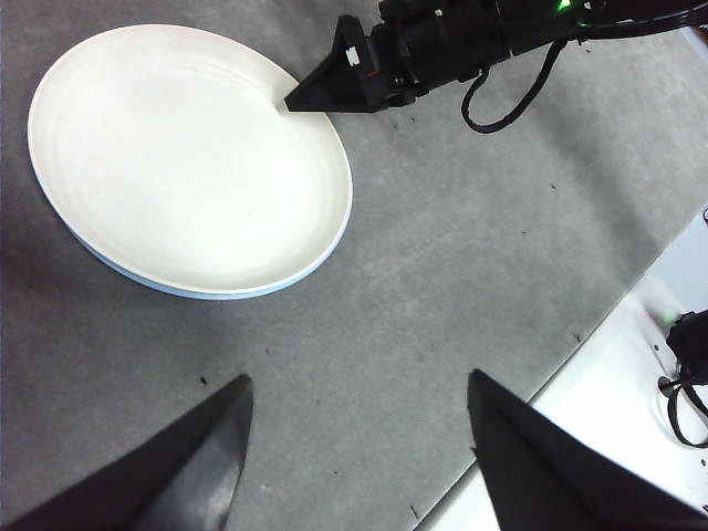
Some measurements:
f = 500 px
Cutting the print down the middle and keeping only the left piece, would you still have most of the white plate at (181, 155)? Yes.
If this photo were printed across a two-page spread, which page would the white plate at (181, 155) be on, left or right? Left.
